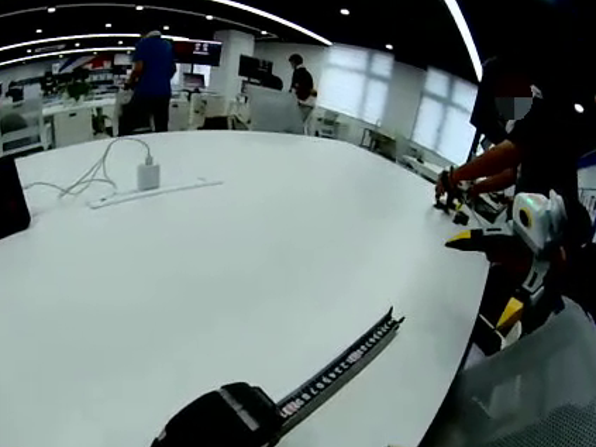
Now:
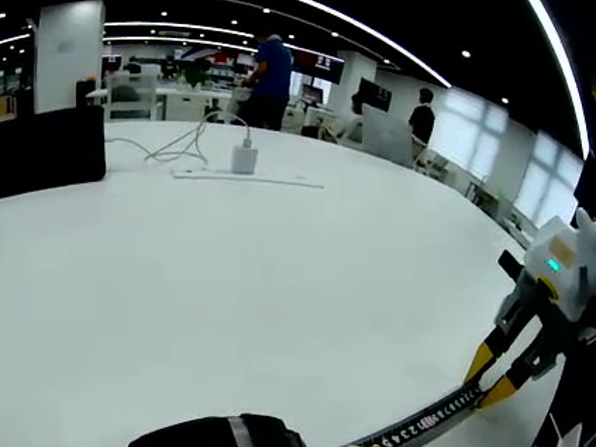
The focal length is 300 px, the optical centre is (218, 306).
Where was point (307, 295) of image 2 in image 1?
[234, 286]
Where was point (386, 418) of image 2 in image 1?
[322, 362]
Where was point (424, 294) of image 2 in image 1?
[331, 255]
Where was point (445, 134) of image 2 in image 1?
[333, 89]
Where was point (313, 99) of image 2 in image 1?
[195, 86]
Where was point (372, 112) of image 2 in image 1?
[255, 89]
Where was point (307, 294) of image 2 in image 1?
[234, 285]
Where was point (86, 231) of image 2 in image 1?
[37, 281]
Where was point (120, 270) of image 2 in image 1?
[80, 307]
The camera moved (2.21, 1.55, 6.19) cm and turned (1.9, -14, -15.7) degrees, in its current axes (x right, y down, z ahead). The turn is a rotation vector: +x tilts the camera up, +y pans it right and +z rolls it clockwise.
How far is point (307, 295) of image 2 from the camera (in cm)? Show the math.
Match in image 1: (234, 286)
Lens distortion: small
Corrected for the turn = (234, 286) rotated by (-1.9, 14, 15.7) degrees = (313, 311)
Disparity in y = 311 - 295 = 16 px
Pixels from centre = 311 - 306 = 5 px
Depth = (focal length * move down - pixels from centre * move ahead) / disparity = (300 * 1.55 - 5 * 6.19) / 16 = (465 - 30.95) / 16 = 434.05 / 16 = 27.1 cm
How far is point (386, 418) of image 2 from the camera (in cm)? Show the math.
Match in image 1: (322, 362)
Lens distortion: too large to triangulate
Depth ~ 18.9 cm
